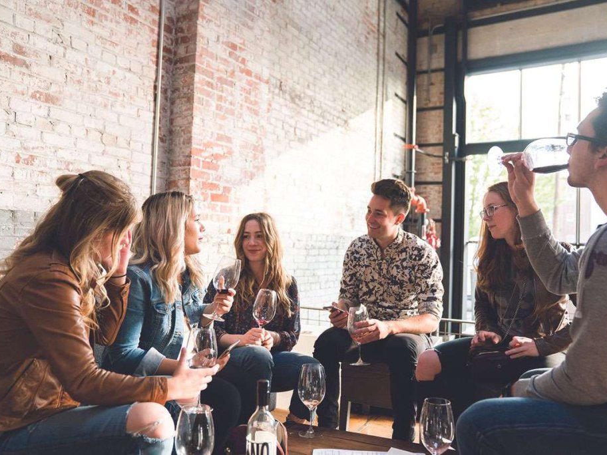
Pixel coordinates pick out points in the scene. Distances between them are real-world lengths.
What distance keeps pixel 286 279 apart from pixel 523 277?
1.23 meters

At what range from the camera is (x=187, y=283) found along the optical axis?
2487mm

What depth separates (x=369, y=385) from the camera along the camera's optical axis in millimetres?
2697

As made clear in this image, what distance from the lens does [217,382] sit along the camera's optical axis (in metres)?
2.26

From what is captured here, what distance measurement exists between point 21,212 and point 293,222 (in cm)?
249

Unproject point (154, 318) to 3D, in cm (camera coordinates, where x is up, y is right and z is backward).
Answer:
(-39, -64, -217)

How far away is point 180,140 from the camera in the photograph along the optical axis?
348cm

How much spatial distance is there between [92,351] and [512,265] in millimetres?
1876

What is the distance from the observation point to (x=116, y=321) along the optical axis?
1.83 m

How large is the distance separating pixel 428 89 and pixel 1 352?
22.6 ft

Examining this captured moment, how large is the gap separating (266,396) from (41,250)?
0.78 metres

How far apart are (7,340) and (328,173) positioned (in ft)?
13.6

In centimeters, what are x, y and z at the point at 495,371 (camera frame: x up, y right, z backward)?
(-61, 81, -211)

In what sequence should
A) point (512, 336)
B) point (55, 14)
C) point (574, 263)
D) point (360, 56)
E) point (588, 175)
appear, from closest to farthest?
point (588, 175), point (574, 263), point (512, 336), point (55, 14), point (360, 56)

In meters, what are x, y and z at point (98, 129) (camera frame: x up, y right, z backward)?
(0.58, -1.22, -3.01)

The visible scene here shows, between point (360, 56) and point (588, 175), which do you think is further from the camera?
point (360, 56)

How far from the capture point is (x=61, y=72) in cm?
281

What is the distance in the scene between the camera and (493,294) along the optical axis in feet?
8.00

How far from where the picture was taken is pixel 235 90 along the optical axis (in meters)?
3.87

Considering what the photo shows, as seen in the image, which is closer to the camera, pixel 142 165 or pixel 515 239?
pixel 515 239

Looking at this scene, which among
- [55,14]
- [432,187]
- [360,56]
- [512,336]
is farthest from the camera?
[432,187]

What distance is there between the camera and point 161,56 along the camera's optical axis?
339 centimetres
